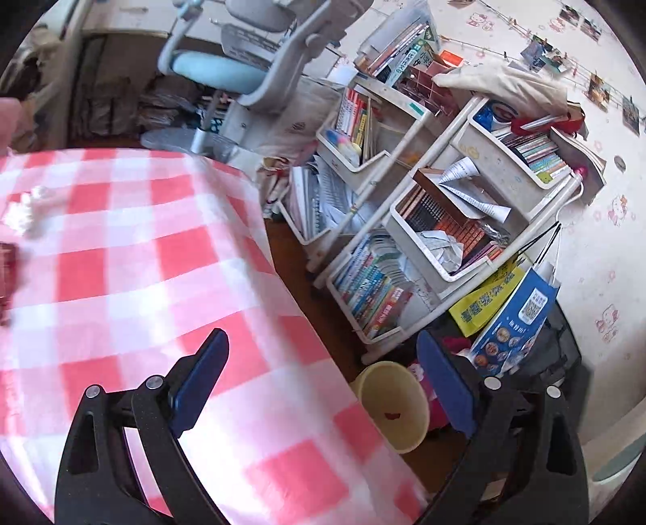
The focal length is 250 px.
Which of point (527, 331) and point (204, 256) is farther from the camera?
point (527, 331)

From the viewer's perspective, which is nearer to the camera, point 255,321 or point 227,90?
point 255,321

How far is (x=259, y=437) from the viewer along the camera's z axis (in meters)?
0.153

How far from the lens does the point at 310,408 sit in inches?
7.48

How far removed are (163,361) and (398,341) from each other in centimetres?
62.9

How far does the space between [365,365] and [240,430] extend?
27.03 inches

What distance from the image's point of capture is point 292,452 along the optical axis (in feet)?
0.507

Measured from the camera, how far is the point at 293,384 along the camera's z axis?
199mm

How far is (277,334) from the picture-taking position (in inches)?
8.98

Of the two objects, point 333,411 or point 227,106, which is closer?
point 333,411

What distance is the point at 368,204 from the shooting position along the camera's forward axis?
2.441 feet

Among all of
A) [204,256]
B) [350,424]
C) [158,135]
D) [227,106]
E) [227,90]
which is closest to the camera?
[350,424]

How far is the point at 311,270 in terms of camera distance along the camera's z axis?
2.920ft

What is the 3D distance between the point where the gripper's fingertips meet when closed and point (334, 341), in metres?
0.692

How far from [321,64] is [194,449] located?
4.562 ft

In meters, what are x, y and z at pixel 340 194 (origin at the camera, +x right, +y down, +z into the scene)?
(0.070, -0.248, 0.877)

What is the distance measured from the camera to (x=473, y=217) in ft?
1.468

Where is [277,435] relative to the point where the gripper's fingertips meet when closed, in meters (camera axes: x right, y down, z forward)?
(-0.034, 0.103, 0.030)

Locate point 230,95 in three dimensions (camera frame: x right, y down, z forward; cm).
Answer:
(-24.0, -44.5, 52.1)

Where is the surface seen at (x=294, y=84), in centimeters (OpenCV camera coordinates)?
(-6.6, -44.9, 50.9)

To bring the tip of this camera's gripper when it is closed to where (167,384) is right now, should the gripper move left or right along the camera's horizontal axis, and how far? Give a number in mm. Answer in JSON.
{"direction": "left", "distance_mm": 52}

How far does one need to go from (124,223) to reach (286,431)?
26.2 cm

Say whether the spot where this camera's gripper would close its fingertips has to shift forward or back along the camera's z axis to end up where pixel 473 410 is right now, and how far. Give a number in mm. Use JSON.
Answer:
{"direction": "back", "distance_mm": 72}

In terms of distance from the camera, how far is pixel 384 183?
70.5cm

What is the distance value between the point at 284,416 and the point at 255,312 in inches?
4.00

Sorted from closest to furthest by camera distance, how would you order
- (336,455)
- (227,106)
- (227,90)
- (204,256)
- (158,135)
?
(336,455) → (204,256) → (227,90) → (158,135) → (227,106)

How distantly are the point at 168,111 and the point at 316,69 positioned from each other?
79.4 cm
